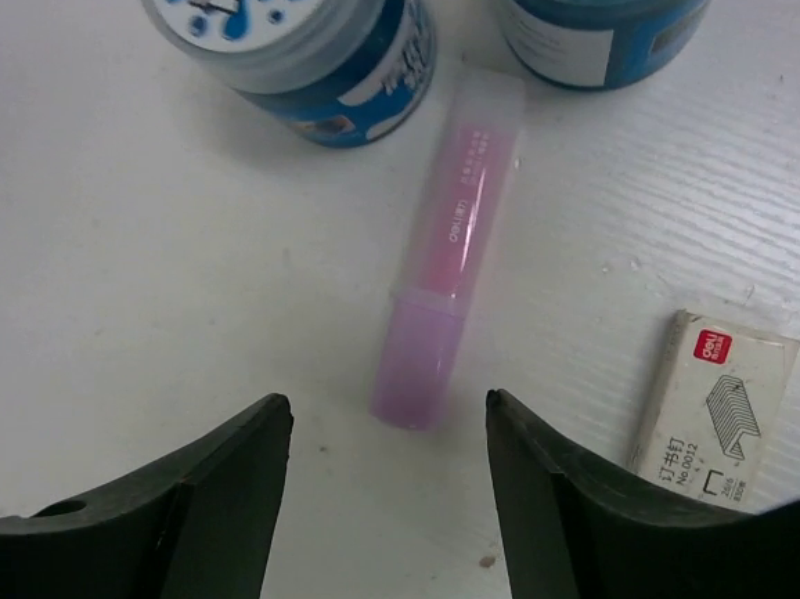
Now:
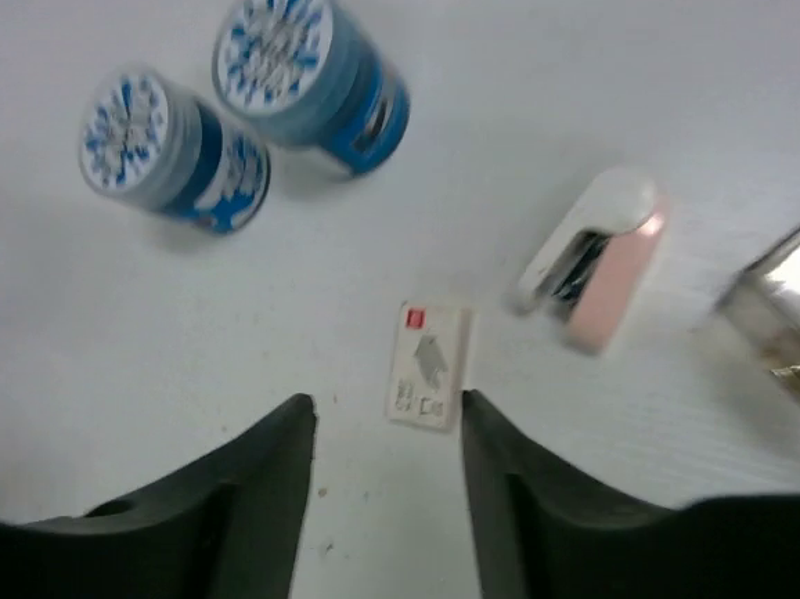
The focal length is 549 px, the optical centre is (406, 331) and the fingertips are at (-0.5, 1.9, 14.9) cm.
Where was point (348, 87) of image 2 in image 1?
out of view
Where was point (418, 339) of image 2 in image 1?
[715, 379]
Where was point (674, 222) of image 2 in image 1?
out of view
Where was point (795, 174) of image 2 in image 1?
out of view
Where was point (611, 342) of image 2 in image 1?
out of view
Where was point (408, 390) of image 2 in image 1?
[684, 457]
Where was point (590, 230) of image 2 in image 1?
out of view
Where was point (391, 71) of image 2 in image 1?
out of view
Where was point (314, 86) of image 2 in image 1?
out of view
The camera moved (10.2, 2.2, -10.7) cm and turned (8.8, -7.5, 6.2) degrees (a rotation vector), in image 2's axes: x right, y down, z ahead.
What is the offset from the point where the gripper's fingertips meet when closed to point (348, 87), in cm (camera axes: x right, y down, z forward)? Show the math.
In image 1: out of view, so can't triangulate
Depth by eye ≈ 22.4 cm
Right of the camera = (x - centre x) · depth / focal length = (348 - 406) · 22.4 / 549 = -2.4 cm
Down from the camera = (y - centre y) · depth / focal length = (87 - 331) · 22.4 / 549 = -10.0 cm
Offset = (right, down, depth) - fingertips = (-2.4, -10.0, 22.4) - (-0.5, 1.9, 14.9) = (-1.9, -11.9, 7.5) cm
Is that point where the fingertips would close? no
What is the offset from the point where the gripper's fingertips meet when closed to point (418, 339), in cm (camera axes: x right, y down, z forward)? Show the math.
In image 1: (715, 379)
Lens distortion: small
Corrected for the turn = (715, 379) rotated by (-8.8, 7.5, -6.2) degrees = (835, 432)
Disparity in x = 835 - 418 = 417 px
Pixels from centre = 835 - 406 = 429 px
Depth = (focal length · move right - pixels from centre · move ahead) / disparity = (549 · 10.2 - 429 · (-10.7)) / 417 = (5599.8 - (-4590.3)) / 417 = 10190.1 / 417 = 24.4 cm
Right of the camera = (x - centre x) · depth / focal length = (418 - 406) · 24.4 / 549 = 0.5 cm
Down from the camera = (y - centre y) · depth / focal length = (339 - 331) · 24.4 / 549 = 0.4 cm
Offset = (right, down, depth) - fingertips = (0.5, 0.4, 24.4) - (-0.5, 1.9, 14.9) = (1.0, -1.5, 9.5) cm
Is that point where the fingertips would close? no
